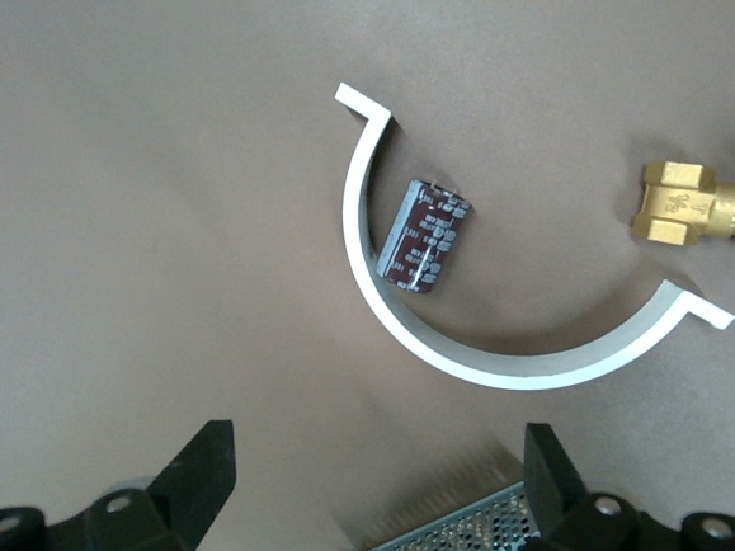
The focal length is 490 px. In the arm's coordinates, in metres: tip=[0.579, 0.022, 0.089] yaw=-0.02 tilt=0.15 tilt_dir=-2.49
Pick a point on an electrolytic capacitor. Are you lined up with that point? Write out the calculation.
Electrolytic capacitor: at (433, 212)
Where the gripper would land: (411, 349)
Error right in the picture ≈ 0.015 m
Error up in the picture ≈ 0.073 m
Picture right, in the arm's axes = (cos(yaw), sin(yaw)) = (cos(-0.02), sin(-0.02)) = (1.000, -0.020)
Picture up, in the arm's axes = (-sin(yaw), cos(yaw)) = (0.020, 1.000)
Move = error right × picture right + error up × picture up = 0.015 × (1.000, -0.020) + 0.073 × (0.020, 1.000) = (0.016, 0.073) m
Target = tip + move = (0.579, 0.022) + (0.016, 0.073) = (0.595, 0.095) m
Distance to move = √(0.016² + 0.073²) = 0.075 m
Lined up (within 0.02 m)? 0.075 ≥ 0.02, so no
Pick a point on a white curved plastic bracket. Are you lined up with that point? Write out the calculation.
White curved plastic bracket: at (574, 366)
Where the gripper would land: (411, 349)
Error right in the picture ≈ 0.078 m
Error up in the picture ≈ 0.002 m
Picture right, in the arm's axes = (cos(yaw), sin(yaw)) = (cos(-0.02), sin(-0.02)) = (1.000, -0.020)
Picture up, in the arm's axes = (-sin(yaw), cos(yaw)) = (0.020, 1.000)
Move = error right × picture right + error up × picture up = 0.078 × (1.000, -0.020) + 0.002 × (0.020, 1.000) = (0.078, 0.000) m
Target = tip + move = (0.579, 0.022) + (0.078, 0.000) = (0.657, 0.022) m
Distance to move = √(0.078² + 0.000²) = 0.078 m
Lined up (within 0.02 m)? 0.078 ≥ 0.02, so no
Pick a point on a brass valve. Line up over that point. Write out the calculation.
Brass valve: at (687, 206)
Where the gripper would land: (411, 349)
Error right in the picture ≈ 0.121 m
Error up in the picture ≈ 0.074 m
Picture right, in the arm's axes = (cos(yaw), sin(yaw)) = (cos(-0.02), sin(-0.02)) = (1.000, -0.020)
Picture up, in the arm's axes = (-sin(yaw), cos(yaw)) = (0.020, 1.000)
Move = error right × picture right + error up × picture up = 0.121 × (1.000, -0.020) + 0.074 × (0.020, 1.000) = (0.122, 0.072) m
Target = tip + move = (0.579, 0.022) + (0.122, 0.072) = (0.701, 0.094) m
Distance to move = √(0.122² + 0.072²) = 0.142 m
Already lined up (within 0.02 m)? 0.142 ≥ 0.02, so no
